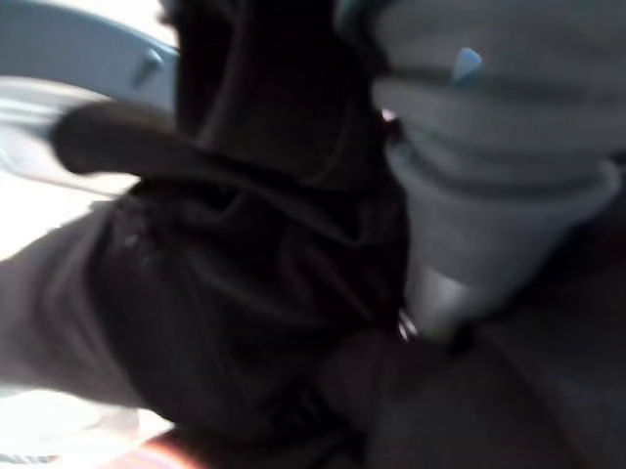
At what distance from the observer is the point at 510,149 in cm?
5.3

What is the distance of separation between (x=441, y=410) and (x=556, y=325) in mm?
36

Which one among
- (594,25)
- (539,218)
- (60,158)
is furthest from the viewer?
(60,158)

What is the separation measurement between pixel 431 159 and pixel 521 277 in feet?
0.135

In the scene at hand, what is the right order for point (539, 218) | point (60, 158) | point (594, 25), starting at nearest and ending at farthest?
point (594, 25)
point (539, 218)
point (60, 158)

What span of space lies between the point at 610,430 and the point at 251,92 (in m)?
0.109

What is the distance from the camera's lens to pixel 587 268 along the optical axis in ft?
0.250

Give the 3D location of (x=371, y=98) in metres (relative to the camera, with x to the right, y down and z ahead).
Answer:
(0.012, -0.036, 0.071)

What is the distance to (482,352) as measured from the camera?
3.25 inches

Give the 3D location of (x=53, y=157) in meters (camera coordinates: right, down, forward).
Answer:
(-0.087, -0.031, 0.100)

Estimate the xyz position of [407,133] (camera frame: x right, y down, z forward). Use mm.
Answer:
(17, -24, 61)

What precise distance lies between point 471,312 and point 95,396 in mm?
142

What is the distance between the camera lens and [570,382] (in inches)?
2.69

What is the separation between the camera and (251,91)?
0.230ft

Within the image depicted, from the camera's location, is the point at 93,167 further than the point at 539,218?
Yes

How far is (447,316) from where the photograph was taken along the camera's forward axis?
8.6 cm

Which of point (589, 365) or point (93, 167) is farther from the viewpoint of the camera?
point (93, 167)

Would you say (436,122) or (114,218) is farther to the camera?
(114,218)

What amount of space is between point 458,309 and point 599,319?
30 mm

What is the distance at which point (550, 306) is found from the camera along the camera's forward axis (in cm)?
7.8

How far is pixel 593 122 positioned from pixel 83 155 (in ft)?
0.428

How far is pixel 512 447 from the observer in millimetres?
71

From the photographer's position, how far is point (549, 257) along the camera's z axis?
0.074m
